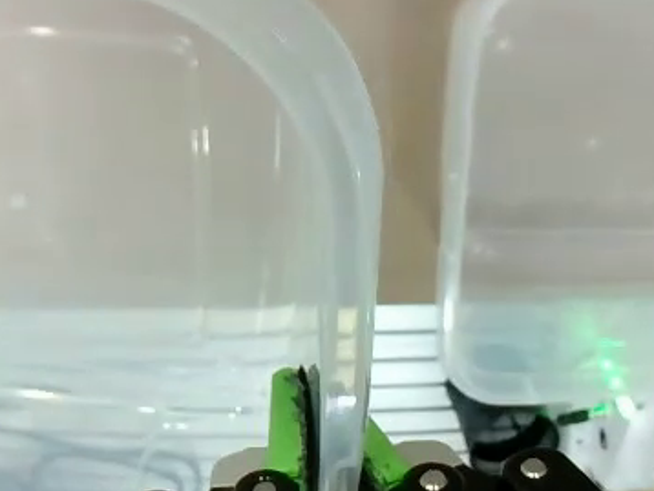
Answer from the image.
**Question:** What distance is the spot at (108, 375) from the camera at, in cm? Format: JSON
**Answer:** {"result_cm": 34.5}

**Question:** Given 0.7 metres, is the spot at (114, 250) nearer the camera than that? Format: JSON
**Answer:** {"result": true}

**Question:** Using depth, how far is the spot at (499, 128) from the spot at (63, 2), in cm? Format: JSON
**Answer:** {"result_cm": 23.6}

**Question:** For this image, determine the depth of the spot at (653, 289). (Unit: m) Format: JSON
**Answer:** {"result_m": 0.412}

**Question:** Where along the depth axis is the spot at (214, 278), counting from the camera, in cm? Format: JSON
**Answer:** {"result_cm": 33.9}

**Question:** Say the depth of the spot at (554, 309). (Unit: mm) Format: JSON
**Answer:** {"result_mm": 412}

